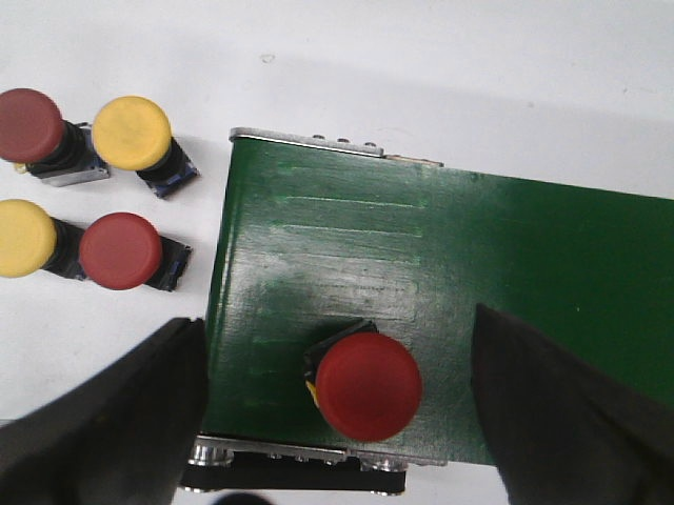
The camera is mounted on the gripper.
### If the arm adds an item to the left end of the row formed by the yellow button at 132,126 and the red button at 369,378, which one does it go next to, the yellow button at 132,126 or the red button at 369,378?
The yellow button

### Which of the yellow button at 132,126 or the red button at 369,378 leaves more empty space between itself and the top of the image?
The red button

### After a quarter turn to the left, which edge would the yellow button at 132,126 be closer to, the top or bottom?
Bottom

